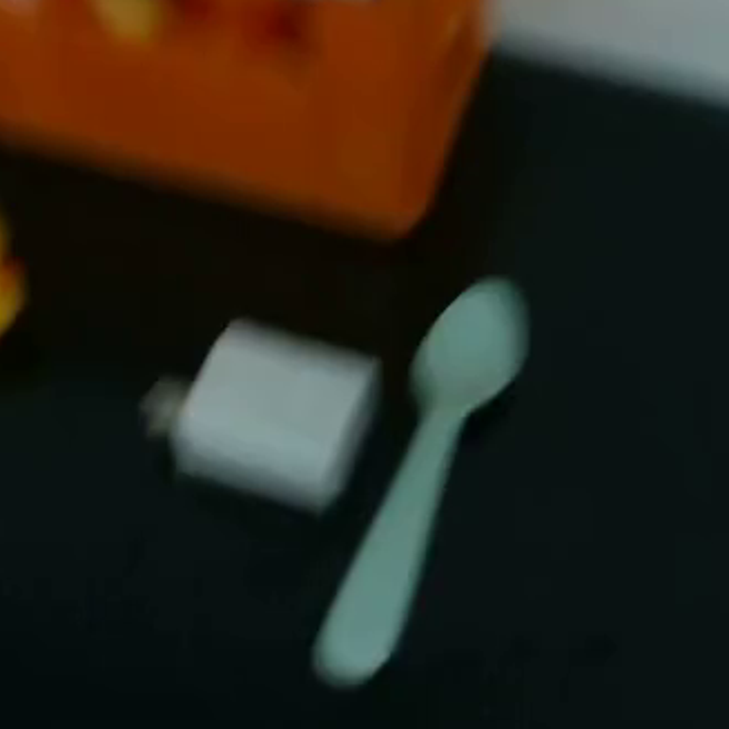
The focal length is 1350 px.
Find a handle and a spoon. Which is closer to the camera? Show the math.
Handle: at (368, 616), depth ~ 42.7 cm
Spoon: at (475, 344), depth ~ 49.2 cm
Compare the depths: 42.7 < 49.2
Closer to the camera: handle
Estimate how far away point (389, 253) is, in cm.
51.8
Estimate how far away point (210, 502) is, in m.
0.45
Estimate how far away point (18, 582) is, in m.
0.43
